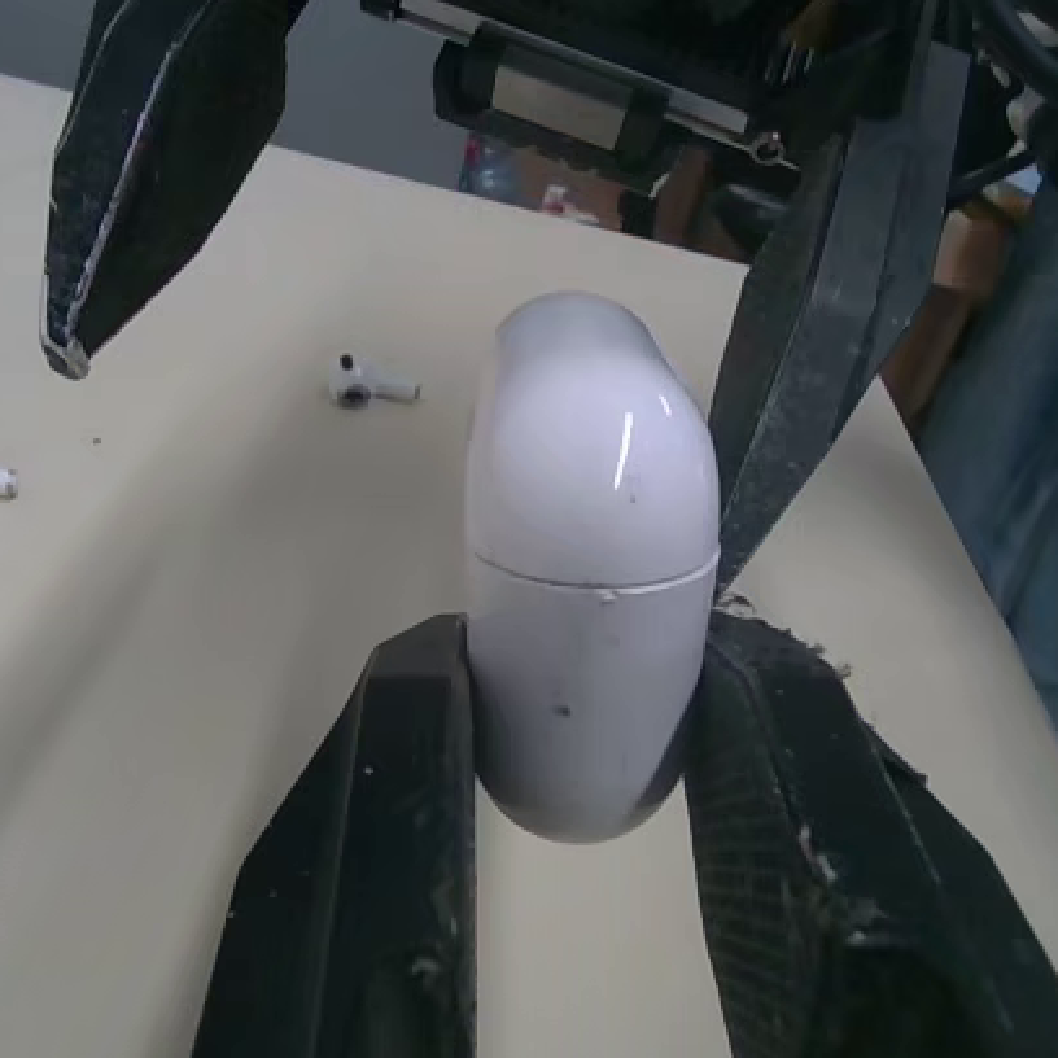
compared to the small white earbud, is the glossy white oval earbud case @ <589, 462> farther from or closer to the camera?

closer

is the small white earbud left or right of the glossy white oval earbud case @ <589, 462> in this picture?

left

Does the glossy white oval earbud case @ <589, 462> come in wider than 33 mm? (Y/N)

N.

